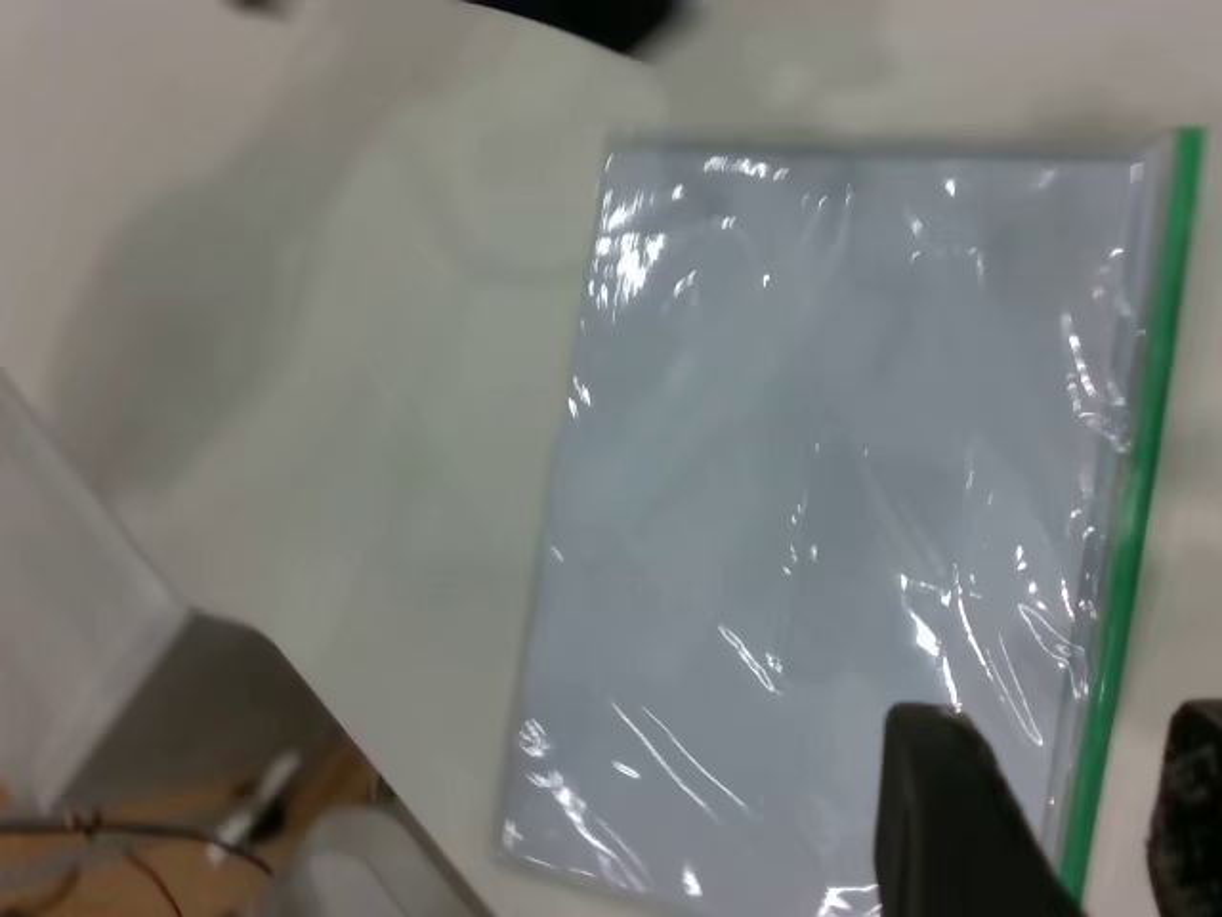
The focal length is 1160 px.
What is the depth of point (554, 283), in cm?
51.9
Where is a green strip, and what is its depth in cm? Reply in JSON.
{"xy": [1138, 478], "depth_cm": 42.1}
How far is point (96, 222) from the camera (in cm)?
63.3
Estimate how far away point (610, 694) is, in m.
0.501
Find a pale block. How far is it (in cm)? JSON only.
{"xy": [75, 629], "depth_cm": 62.7}
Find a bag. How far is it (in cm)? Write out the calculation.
Location: (820, 478)
Endpoints: (551, 481), (1108, 555)
Size in pixels = sqrt((1108 - 551)^2 + (555 - 481)^2) = 562 px
Physical size ≈ 22.6 cm
Distance = focal length * physical size / size in pixels = 1160 * 22.6 / 562 = 46.6 cm
